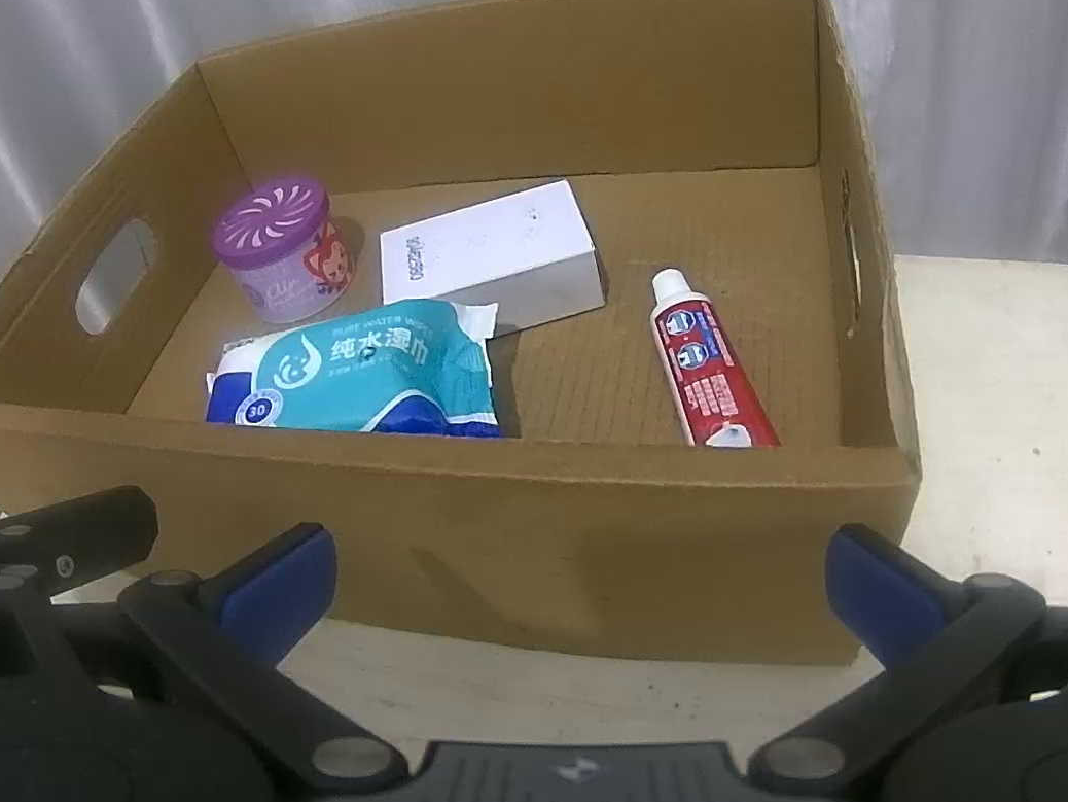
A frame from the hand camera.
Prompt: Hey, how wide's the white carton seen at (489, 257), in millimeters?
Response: Just about 57 millimeters.

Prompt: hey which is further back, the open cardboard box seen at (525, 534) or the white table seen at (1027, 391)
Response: The white table is further away.

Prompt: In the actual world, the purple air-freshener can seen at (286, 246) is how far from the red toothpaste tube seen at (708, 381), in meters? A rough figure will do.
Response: Estimated: 0.22 meters.

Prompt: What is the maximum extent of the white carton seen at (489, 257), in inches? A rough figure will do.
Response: close to 3 inches

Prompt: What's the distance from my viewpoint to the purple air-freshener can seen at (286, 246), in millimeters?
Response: The camera is 365 millimeters from the purple air-freshener can seen at (286, 246).

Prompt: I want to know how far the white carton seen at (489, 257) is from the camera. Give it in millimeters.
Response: The camera is 308 millimeters from the white carton seen at (489, 257).

